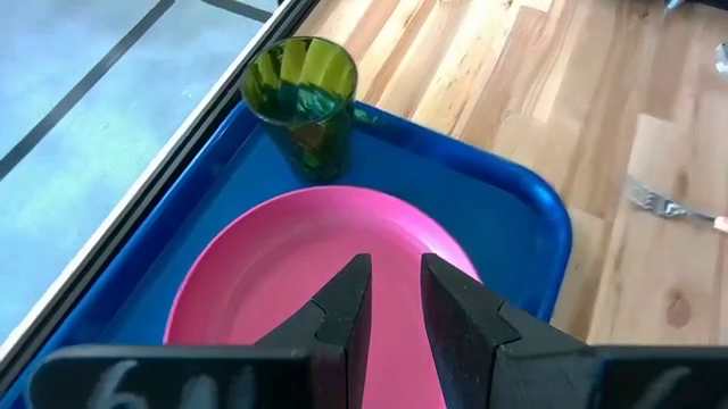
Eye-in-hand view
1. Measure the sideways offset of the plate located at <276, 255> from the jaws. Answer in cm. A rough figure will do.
left: 9 cm
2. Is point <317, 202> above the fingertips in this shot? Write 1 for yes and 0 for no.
1
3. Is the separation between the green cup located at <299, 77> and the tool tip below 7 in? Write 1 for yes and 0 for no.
0
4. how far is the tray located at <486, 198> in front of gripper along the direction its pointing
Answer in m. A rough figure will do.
0.25 m
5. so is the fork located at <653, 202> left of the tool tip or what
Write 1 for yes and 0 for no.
0
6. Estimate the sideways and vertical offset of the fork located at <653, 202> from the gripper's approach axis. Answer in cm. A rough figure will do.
right: 27 cm; down: 6 cm
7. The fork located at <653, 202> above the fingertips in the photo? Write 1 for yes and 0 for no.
1
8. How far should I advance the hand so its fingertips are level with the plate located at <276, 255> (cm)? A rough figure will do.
19 cm
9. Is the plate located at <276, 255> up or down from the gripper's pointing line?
down
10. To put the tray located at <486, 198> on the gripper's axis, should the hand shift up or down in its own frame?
down
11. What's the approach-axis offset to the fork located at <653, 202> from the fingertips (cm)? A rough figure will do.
24 cm
